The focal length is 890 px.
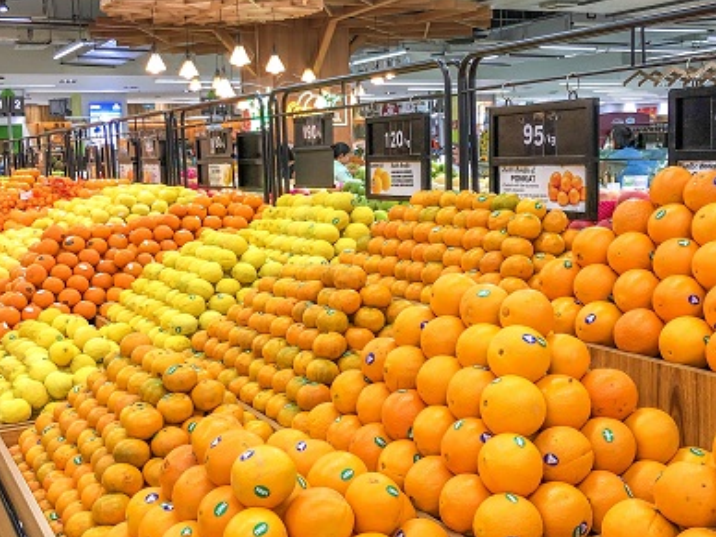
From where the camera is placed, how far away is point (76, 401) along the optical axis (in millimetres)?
3080

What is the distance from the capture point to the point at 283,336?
290cm

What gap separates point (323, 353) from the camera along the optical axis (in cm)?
260

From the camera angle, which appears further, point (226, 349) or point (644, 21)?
point (226, 349)

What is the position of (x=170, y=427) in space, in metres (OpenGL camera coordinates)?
(-0.53, -0.44, -2.50)

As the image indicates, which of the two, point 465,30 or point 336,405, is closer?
point 336,405

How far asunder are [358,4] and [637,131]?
457cm

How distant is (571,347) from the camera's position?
76.3 inches

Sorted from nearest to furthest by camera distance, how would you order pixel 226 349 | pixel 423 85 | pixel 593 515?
1. pixel 593 515
2. pixel 226 349
3. pixel 423 85

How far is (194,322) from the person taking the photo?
367 centimetres

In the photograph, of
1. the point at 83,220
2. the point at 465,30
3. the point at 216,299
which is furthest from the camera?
the point at 465,30

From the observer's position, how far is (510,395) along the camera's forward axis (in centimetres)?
176

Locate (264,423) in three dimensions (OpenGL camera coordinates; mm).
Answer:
(-240, -398, -2293)

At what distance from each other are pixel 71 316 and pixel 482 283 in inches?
105

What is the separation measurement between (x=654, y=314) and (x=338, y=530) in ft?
3.06

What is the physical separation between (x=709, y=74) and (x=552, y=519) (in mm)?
11142

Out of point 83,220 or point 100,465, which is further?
point 83,220

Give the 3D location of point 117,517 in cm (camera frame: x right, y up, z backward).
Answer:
(-64, -66, -236)

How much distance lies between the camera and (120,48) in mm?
19981

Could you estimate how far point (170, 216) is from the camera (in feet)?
17.5

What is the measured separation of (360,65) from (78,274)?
72.6ft

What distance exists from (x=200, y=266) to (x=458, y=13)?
11.1 meters

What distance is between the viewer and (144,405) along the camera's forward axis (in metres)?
2.55
